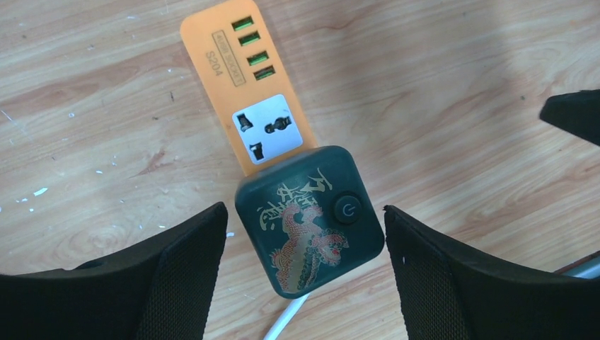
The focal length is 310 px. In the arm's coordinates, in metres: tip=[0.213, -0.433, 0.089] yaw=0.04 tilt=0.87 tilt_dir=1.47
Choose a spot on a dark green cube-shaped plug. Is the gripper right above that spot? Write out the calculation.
Dark green cube-shaped plug: at (303, 202)
Where the gripper would land: (303, 211)
Offset right in the picture ≈ -0.003 m
Offset up in the picture ≈ 0.006 m
Picture right, in the arm's axes = (cos(yaw), sin(yaw)) = (cos(0.04), sin(0.04)) = (0.999, 0.040)
Picture up, in the arm's axes = (-sin(yaw), cos(yaw)) = (-0.040, 0.999)
Move = offset right × picture right + offset up × picture up = -0.003 × (0.999, 0.040) + 0.006 × (-0.040, 0.999) = (-0.003, 0.006) m
New position = tip + move = (0.213, -0.433) + (-0.003, 0.006) = (0.210, -0.427) m
Length of the move = √((-0.003)² + 0.006²) = 0.007 m
Lined up (within 0.02 m)? 0.007 < 0.02, so yes
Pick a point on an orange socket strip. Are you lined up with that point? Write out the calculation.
Orange socket strip: at (230, 46)
Where the gripper would land: (303, 211)
Offset right in the picture ≈ -0.039 m
Offset up in the picture ≈ 0.093 m
Picture right, in the arm's axes = (cos(yaw), sin(yaw)) = (cos(0.04), sin(0.04)) = (0.999, 0.040)
Picture up, in the arm's axes = (-sin(yaw), cos(yaw)) = (-0.040, 0.999)
Move = offset right × picture right + offset up × picture up = -0.039 × (0.999, 0.040) + 0.093 × (-0.040, 0.999) = (-0.043, 0.091) m
New position = tip + move = (0.213, -0.433) + (-0.043, 0.091) = (0.170, -0.342) m
Length of the move = √((-0.043)² + 0.091²) = 0.101 m
Lined up (within 0.02 m)? 0.101 ≥ 0.02, so no
